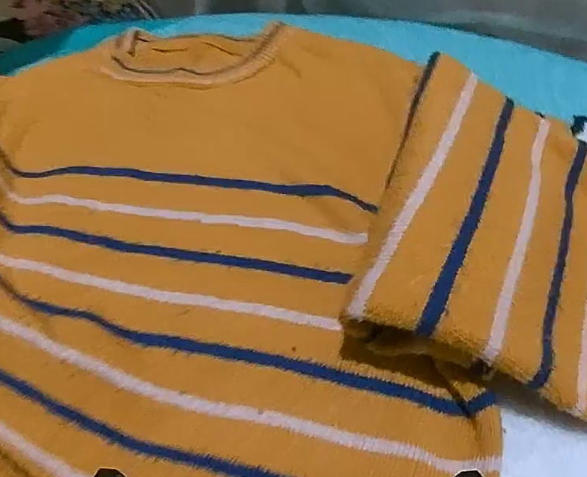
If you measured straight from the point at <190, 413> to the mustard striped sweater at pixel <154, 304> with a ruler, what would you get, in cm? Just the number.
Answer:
4.9
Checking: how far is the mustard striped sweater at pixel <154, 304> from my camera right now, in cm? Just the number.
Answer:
18.3
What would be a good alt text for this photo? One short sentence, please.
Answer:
A mustard knit top with navy and pale stripes lies spread out with one sleeve folded.
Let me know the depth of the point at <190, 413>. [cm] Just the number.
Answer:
15.2
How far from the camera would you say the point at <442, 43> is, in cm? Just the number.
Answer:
31.2
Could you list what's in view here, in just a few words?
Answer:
Striped sweater, turquoise and white surface, gripper tips
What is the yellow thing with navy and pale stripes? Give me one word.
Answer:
Sweater
